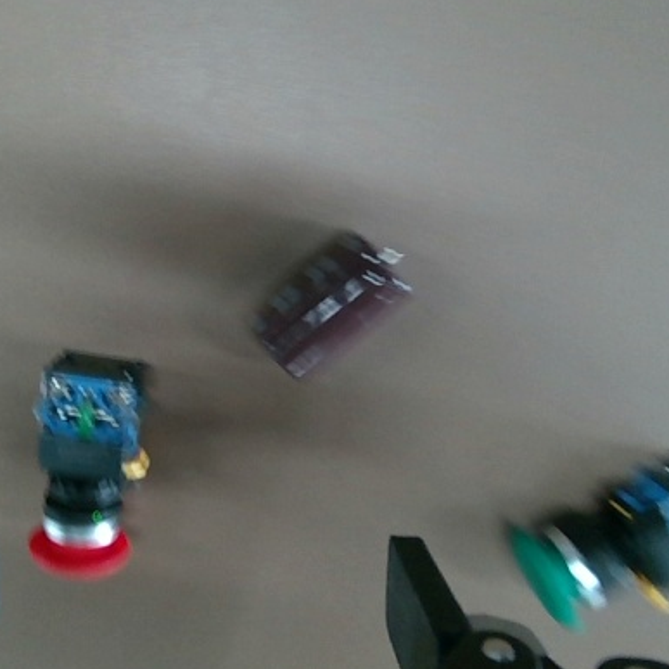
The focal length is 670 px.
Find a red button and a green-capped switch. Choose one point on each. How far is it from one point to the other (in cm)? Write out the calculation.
Red button: pixel (83, 469), depth ≈ 24.3 cm
Green-capped switch: pixel (626, 538), depth ≈ 25.4 cm
Gap in the image plane ≈ 20.7 cm
Depth gap = 25.4 - 24.3 = 1.1 cm
Total distance = √(gap in the image plane² + depth gap²) = √(20.7² + 1.1²) = 20.7 cm
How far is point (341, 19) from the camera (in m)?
0.233
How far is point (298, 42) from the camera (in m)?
0.235
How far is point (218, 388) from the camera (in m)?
0.264
